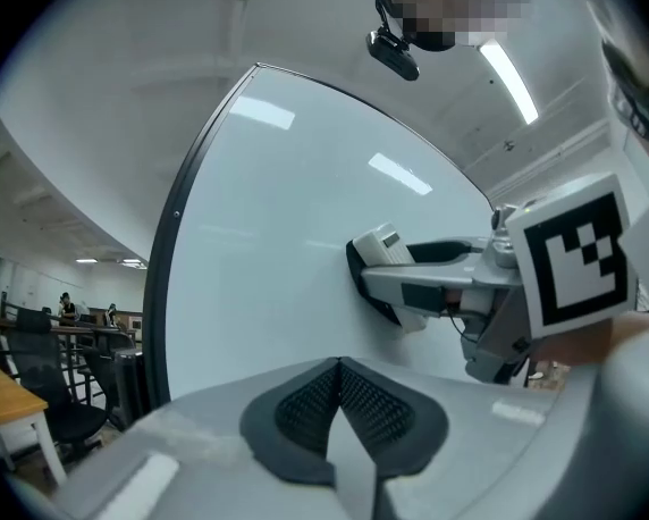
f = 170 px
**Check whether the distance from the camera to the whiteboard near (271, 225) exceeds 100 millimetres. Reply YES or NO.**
YES.

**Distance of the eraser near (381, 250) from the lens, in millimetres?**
145 millimetres.

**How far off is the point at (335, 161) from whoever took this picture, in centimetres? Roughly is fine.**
22 centimetres.

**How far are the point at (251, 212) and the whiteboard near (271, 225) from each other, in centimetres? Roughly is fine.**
2 centimetres.

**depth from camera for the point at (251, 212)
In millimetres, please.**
151 millimetres.

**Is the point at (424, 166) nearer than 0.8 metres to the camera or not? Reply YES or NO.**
YES.

